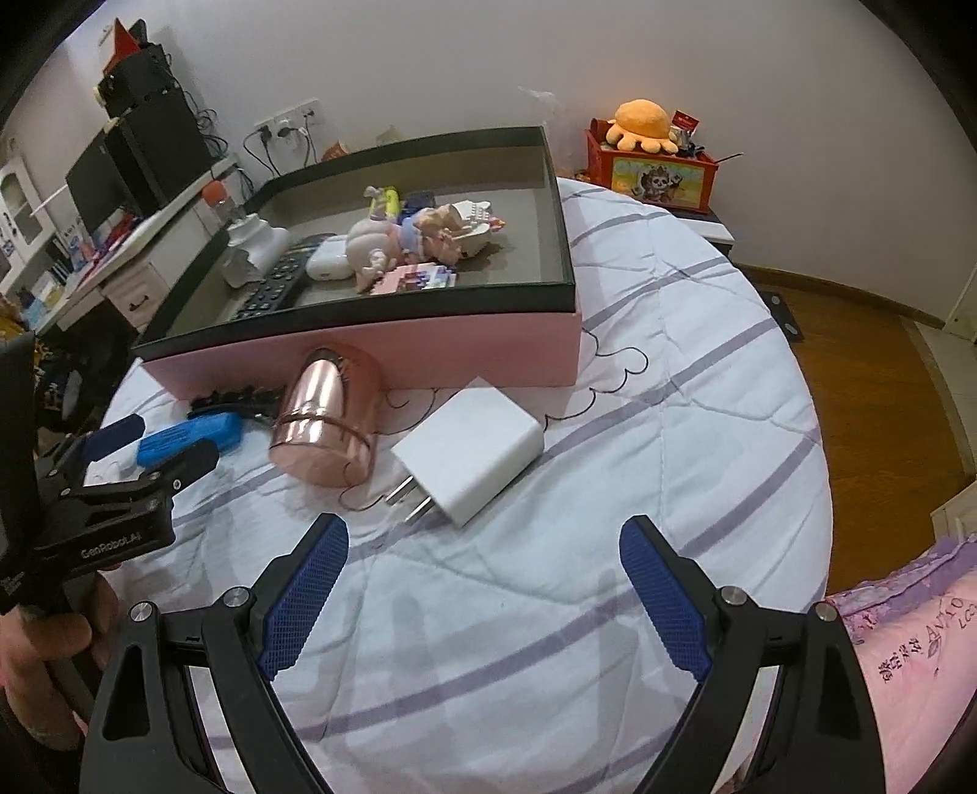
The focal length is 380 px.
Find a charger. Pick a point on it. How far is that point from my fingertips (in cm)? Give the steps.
Where the fingertips would meet: pixel (484, 523), depth ≈ 12.9 cm
Charger: pixel (480, 439), depth ≈ 14.4 cm
Ahead = object depth − fingertip depth = 14.4 − 12.9 = 1.5 cm
Right of the fingertips ≈ -0.2 cm
Down from the fingertips ≈ -2.9 cm
Distance = √(ahead² + right² + down²) = √(1.5² + (-0.2)² + (-2.9)²) = 3.3 cm
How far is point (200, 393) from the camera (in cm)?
20.5
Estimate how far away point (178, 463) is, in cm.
14.0
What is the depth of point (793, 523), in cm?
11.9
